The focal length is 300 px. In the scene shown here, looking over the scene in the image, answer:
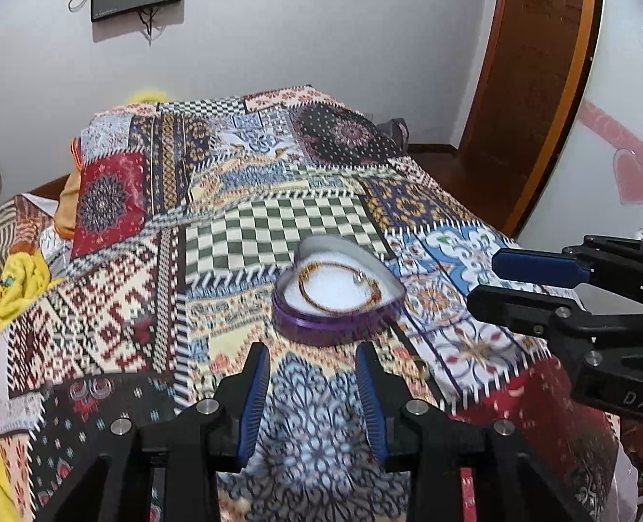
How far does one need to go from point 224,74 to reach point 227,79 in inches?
1.07

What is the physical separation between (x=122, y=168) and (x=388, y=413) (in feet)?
1.957

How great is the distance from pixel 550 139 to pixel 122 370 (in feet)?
4.512

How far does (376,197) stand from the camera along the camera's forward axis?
1.243ft

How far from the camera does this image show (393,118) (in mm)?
1735

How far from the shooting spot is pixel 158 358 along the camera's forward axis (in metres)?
0.193

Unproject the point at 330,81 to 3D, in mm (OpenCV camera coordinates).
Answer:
(52, -979, 1396)

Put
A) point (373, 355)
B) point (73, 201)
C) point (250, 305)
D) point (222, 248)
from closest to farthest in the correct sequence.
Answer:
point (373, 355)
point (250, 305)
point (222, 248)
point (73, 201)

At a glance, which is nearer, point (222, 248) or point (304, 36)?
point (222, 248)

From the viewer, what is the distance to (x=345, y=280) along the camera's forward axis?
23.8 cm

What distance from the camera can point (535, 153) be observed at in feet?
4.464

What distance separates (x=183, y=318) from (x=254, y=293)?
64 mm

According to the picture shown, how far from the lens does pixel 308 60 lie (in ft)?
4.151

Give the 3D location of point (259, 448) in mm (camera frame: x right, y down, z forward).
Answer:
(-39, 117, 156)

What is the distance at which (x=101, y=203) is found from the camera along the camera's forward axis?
1.440 feet

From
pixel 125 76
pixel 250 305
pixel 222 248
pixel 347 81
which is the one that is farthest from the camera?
pixel 347 81

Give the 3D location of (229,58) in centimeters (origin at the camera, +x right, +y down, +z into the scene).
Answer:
(-41.9, -95.4, 109.8)

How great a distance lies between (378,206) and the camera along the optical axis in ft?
1.200

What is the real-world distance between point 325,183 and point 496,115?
1910mm

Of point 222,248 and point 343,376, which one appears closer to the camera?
point 343,376

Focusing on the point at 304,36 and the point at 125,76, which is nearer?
the point at 125,76

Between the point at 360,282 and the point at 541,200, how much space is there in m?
1.216

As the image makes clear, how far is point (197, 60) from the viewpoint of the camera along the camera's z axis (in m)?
1.037
